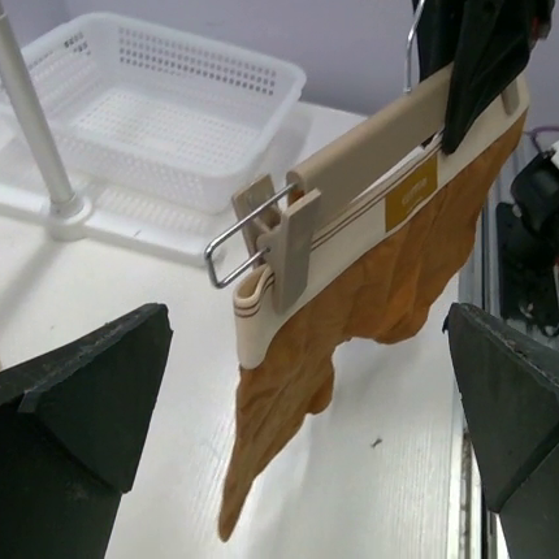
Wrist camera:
Query: How big is the gap between the gripper tips and the brown fabric at (380, 299) in cm?
Result: 16.8
